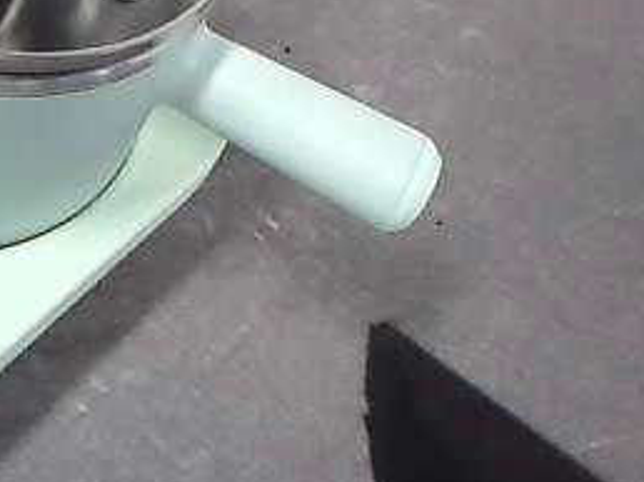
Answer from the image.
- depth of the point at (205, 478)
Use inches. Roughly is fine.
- That's 15 inches.
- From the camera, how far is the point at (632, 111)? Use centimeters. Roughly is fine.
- Roughly 60 centimeters.
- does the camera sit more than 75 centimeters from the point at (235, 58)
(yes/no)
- No
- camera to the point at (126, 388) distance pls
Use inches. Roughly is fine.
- It's about 15 inches away.
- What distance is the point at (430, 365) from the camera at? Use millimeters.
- The point at (430, 365) sits about 115 millimeters away.
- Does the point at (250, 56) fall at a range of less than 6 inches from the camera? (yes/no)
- No
